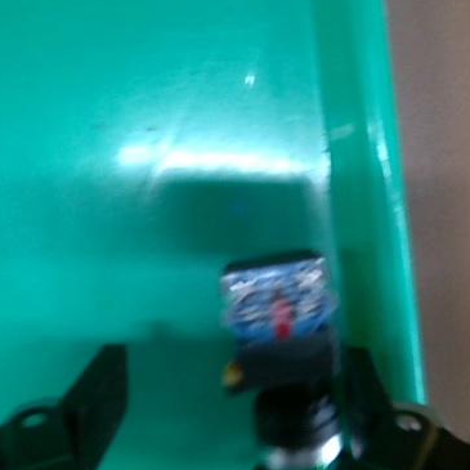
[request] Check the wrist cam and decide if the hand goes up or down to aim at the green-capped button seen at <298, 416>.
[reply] Down.
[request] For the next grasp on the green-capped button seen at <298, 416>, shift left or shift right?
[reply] Right.
